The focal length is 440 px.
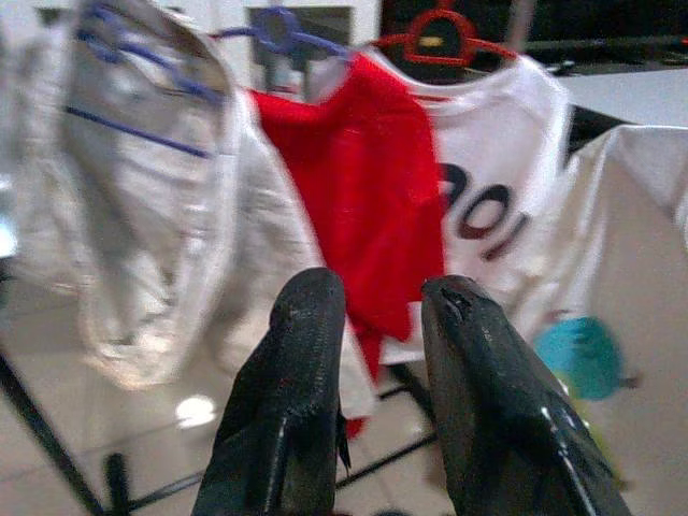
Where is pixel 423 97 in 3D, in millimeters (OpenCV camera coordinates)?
(96, -201, 542)

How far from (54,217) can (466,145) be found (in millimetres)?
480

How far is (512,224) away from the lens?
60.4cm

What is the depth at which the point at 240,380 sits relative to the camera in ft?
0.222

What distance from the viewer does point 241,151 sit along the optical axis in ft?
1.155

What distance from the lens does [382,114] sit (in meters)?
0.432

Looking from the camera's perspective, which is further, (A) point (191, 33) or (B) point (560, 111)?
(B) point (560, 111)

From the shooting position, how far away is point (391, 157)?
0.452m

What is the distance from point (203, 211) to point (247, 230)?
0.136ft

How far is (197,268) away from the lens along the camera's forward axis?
385mm

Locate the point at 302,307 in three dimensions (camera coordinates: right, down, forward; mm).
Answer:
(-8, 9, 78)

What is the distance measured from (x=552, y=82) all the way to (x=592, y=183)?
5.09 inches

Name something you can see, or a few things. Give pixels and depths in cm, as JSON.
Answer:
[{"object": "red shirt", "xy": [366, 204], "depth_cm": 47.6}]

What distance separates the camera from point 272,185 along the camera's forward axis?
36.5cm

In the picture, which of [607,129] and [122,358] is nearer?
[122,358]

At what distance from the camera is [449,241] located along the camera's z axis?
639 millimetres

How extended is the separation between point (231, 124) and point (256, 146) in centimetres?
2.5

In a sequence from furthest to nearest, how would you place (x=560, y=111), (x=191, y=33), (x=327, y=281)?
1. (x=560, y=111)
2. (x=191, y=33)
3. (x=327, y=281)
